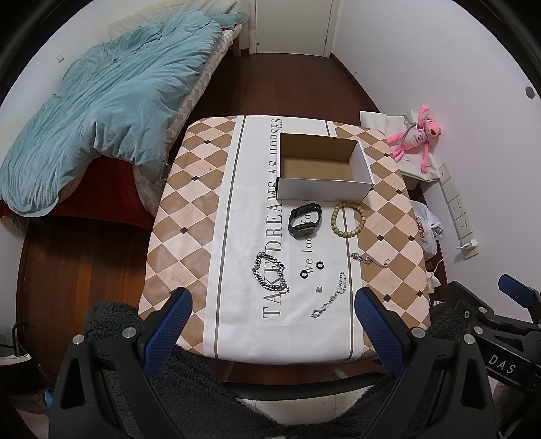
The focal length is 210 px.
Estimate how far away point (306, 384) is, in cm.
30.0
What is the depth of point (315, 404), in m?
0.260
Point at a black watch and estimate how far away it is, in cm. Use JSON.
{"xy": [305, 229], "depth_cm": 34.7}
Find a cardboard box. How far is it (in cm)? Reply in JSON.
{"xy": [316, 168], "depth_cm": 43.6}
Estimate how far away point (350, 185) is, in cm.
34.9
